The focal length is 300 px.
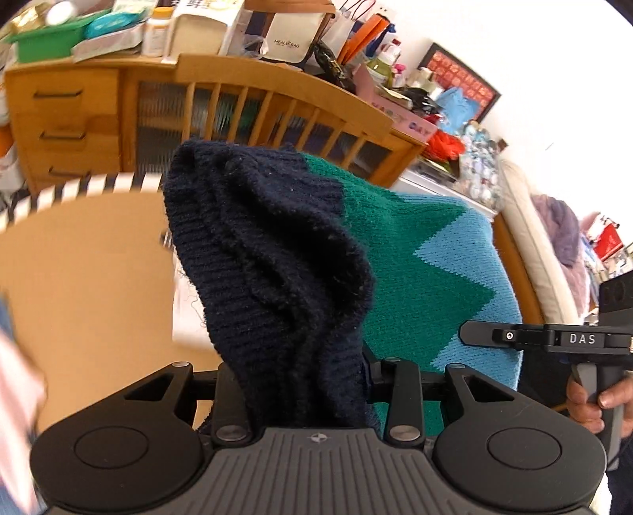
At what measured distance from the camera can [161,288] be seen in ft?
1.113

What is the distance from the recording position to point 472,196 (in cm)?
99.7

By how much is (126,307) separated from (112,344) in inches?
2.00

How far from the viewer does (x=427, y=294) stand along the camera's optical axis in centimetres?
19.9

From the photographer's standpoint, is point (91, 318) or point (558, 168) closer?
point (91, 318)

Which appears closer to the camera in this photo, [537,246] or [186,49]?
[186,49]

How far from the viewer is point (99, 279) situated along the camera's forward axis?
1.024 ft

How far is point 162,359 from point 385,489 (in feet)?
1.100

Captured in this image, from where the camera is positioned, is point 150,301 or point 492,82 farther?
point 492,82

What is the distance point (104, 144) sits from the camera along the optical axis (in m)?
0.616

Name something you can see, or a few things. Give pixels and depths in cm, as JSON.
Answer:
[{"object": "knitted sweater", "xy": [400, 254], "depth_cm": 19.8}]

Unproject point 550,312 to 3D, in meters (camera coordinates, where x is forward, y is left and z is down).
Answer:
(0.886, -0.887, 0.127)

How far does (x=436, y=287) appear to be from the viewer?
0.657ft

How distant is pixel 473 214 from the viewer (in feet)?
0.691

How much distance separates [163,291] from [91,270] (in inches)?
4.55

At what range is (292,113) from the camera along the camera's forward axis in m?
0.617

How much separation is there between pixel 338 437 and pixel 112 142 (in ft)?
3.033

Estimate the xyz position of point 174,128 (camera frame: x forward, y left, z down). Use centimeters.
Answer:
(68.6, 41.6, -42.6)
